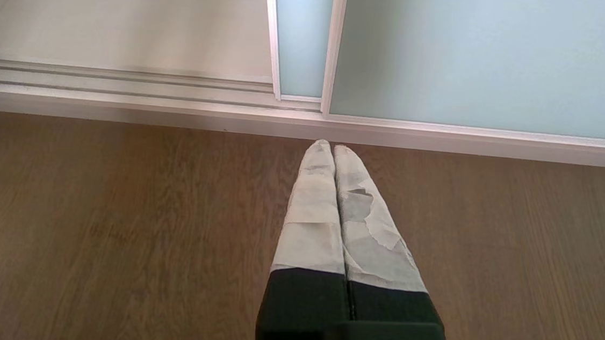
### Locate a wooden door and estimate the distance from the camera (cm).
I don't see a wooden door.

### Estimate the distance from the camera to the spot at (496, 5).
48.1 centimeters or so.

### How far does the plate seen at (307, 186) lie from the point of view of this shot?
I don't see the plate anywhere in the frame.

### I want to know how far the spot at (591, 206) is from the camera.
Depth: 77.1 centimeters.

